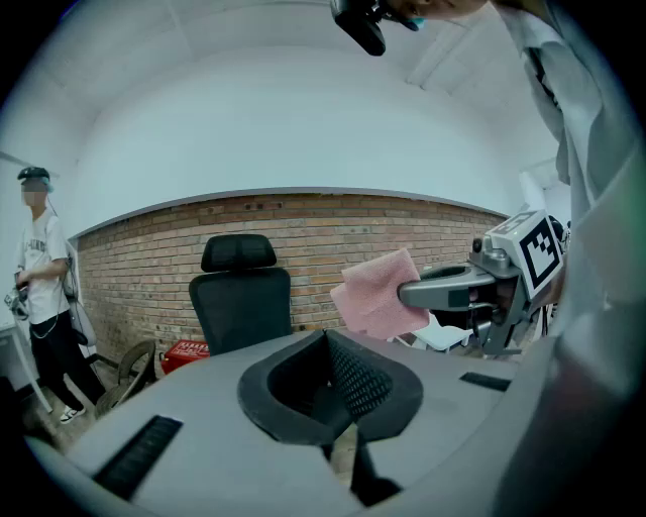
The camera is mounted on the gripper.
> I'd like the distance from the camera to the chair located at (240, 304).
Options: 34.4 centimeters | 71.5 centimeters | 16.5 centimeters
71.5 centimeters
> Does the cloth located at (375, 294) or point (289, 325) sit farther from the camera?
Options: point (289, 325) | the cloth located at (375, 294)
point (289, 325)
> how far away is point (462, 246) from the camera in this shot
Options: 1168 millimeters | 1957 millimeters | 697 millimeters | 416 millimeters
1168 millimeters
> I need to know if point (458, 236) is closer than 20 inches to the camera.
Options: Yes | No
No
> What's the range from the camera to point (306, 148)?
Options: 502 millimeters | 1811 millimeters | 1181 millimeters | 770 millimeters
770 millimeters
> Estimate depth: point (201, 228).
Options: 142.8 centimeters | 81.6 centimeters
81.6 centimeters
